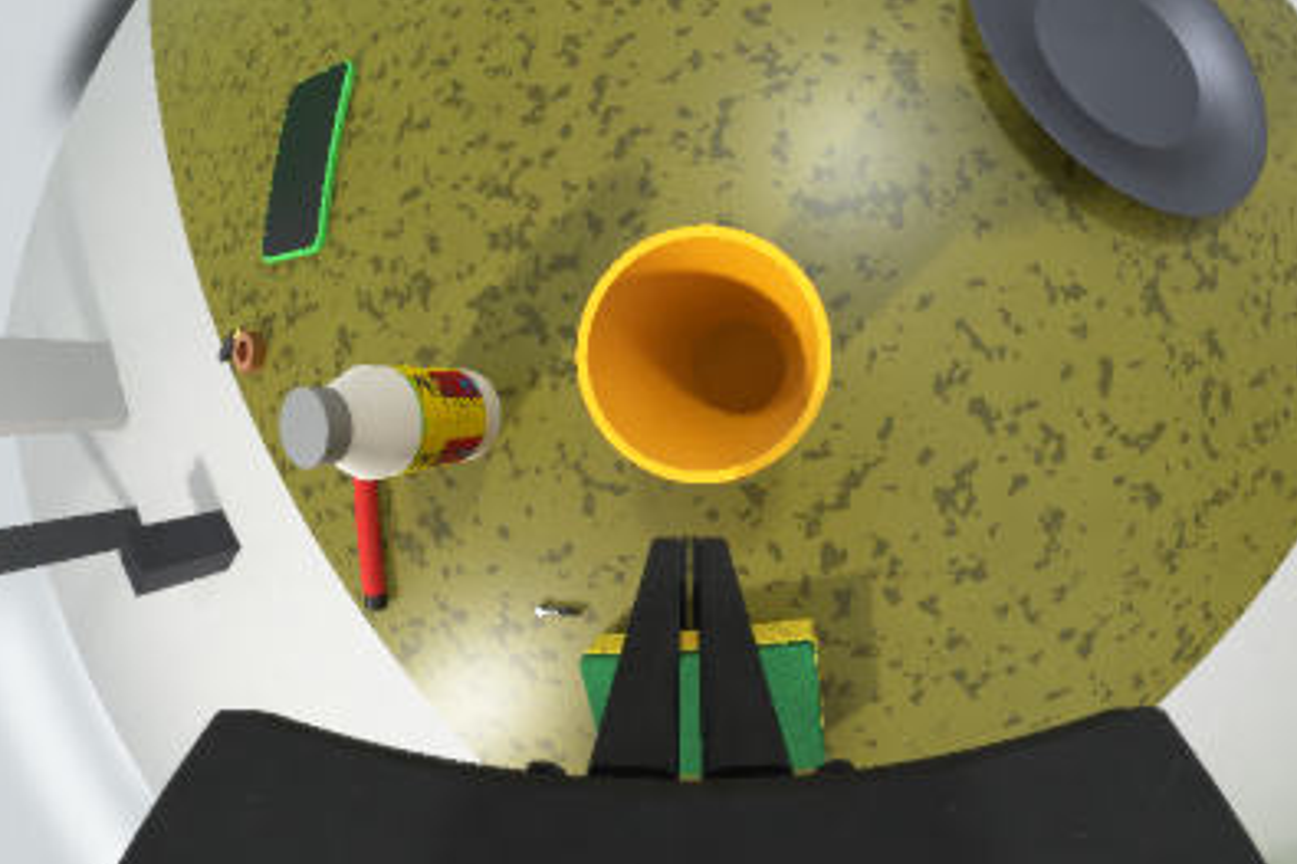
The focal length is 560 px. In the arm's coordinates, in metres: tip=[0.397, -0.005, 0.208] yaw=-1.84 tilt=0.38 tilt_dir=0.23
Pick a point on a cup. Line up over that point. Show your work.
Cup: at (720, 366)
Going straight down, the gripper lands at: (741, 475)
Gap right in the picture ≈ -0.009 m
Gap up in the picture ≈ 0.050 m
Picture right, in the arm's axes = (cos(yaw), sin(yaw)) = (cos(-1.84), sin(-1.84)) = (-0.266, -0.964)
Picture up, in the arm's axes = (-sin(yaw), cos(yaw)) = (0.964, -0.266)
Move = gap right * picture right + gap up * picture up = -0.009 * (-0.266, -0.964) + 0.050 * (0.964, -0.266) = (0.051, -0.005) m
New position = tip + move = (0.397, -0.005) + (0.051, -0.005) = (0.448, -0.010) m
Length of the move = sqrt(0.051^2 + (-0.005)^2) = 0.051 m
Lined up before moving (within 0.02 m)? 0.051 >= 0.02, so no
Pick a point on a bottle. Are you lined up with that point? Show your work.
Bottle: at (392, 422)
Going straight down, the gripper lands at: (741, 475)
Gap right in the picture ≈ -0.126 m
Gap up in the picture ≈ 0.028 m
Picture right, in the arm's axes = (cos(yaw), sin(yaw)) = (cos(-1.84), sin(-1.84)) = (-0.266, -0.964)
Picture up, in the arm's axes = (-sin(yaw), cos(yaw)) = (0.964, -0.266)
Move = gap right * picture right + gap up * picture up = -0.126 * (-0.266, -0.964) + 0.028 * (0.964, -0.266) = (0.061, 0.114) m
New position = tip + move = (0.397, -0.005) + (0.061, 0.114) = (0.458, 0.109) m
Length of the move = sqrt(0.061^2 + 0.114^2) = 0.129 m
Lined up (within 0.02 m)? 0.129 >= 0.02, so no
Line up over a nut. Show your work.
Nut: at (244, 346)
Going straight down, the gripper lands at: (741, 475)
Gap right in the picture ≈ -0.348 m
Gap up in the picture ≈ 0.070 m
Picture right, in the arm's axes = (cos(yaw), sin(yaw)) = (cos(-1.84), sin(-1.84)) = (-0.266, -0.964)
Picture up, in the arm's axes = (-sin(yaw), cos(yaw)) = (0.964, -0.266)
Move = gap right * picture right + gap up * picture up = -0.348 * (-0.266, -0.964) + 0.070 * (0.964, -0.266) = (0.160, 0.317) m
New position = tip + move = (0.397, -0.005) + (0.160, 0.317) = (0.557, 0.312) m
Length of the move = sqrt(0.160^2 + 0.317^2) = 0.355 m
Lined up before moving (within 0.02 m)? 0.355 >= 0.02, so no
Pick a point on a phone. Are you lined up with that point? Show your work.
Phone: at (307, 165)
Going straight down, the gripper lands at: (741, 475)
Gap right in the picture ≈ -0.290 m
Gap up in the picture ≈ 0.193 m
Picture right, in the arm's axes = (cos(yaw), sin(yaw)) = (cos(-1.84), sin(-1.84)) = (-0.266, -0.964)
Picture up, in the arm's axes = (-sin(yaw), cos(yaw)) = (0.964, -0.266)
Move = gap right * picture right + gap up * picture up = -0.290 * (-0.266, -0.964) + 0.193 * (0.964, -0.266) = (0.263, 0.228) m
New position = tip + move = (0.397, -0.005) + (0.263, 0.228) = (0.660, 0.223) m
Length of the move = sqrt(0.263^2 + 0.228^2) = 0.348 m
Lined up (within 0.02 m)? 0.348 >= 0.02, so no
